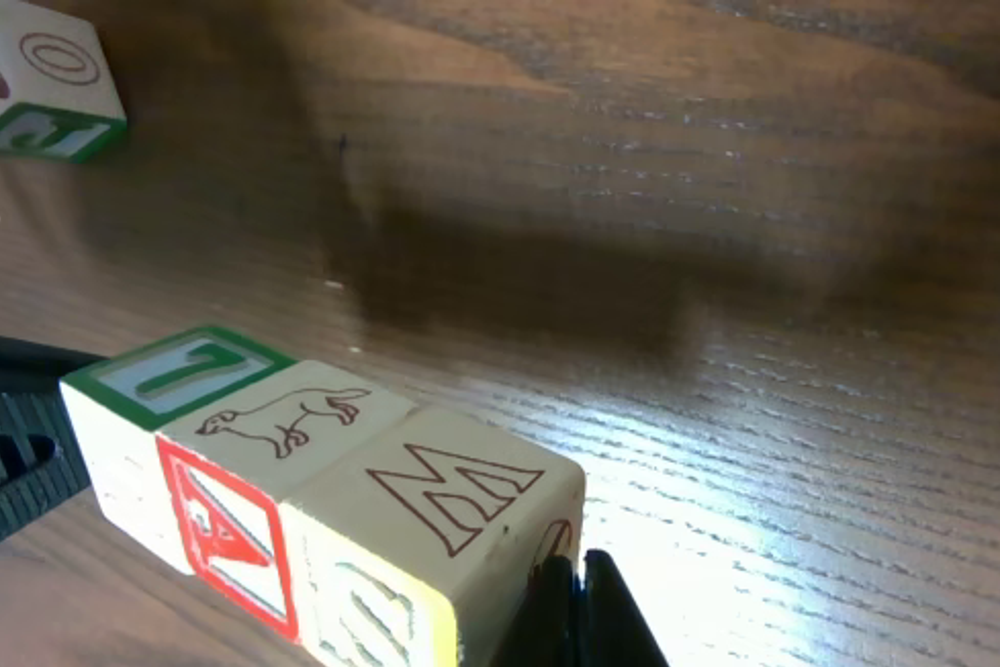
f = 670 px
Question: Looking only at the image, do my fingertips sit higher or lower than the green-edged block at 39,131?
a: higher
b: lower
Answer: b

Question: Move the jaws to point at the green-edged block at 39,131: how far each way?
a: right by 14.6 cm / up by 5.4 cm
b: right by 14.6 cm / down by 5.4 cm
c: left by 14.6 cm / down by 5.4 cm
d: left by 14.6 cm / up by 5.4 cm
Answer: d

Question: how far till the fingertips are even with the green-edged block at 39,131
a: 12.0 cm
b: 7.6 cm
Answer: a

